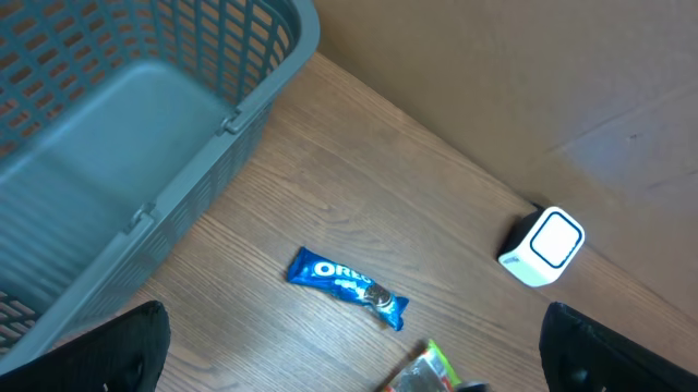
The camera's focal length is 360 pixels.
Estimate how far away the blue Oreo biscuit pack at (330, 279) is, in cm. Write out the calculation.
Real size ~ 17.8 cm
Opposite edges: (292, 262), (402, 312)
Size in pixels = sqrt((402 - 292)**2 + (312 - 262)**2) = 121 px
Depth = focal length * real size / size in pixels = 360 * 17.8 / 121 = 53.0 cm
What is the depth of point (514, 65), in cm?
52.0
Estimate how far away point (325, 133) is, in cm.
63.0
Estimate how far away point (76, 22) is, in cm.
40.3
